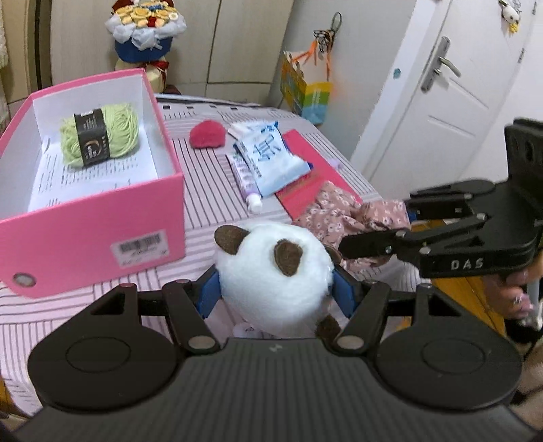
The camera is separated from the surface at (347, 126) by 81.5 cm.
The camera is separated from the surface at (87, 142) by 25.4 cm.
The camera is separated from the surface at (436, 146) by 93.1 cm.
The camera is separated from the surface at (403, 61) by 58.7 cm.
The camera is separated from the surface at (475, 139) by 100.1 cm.
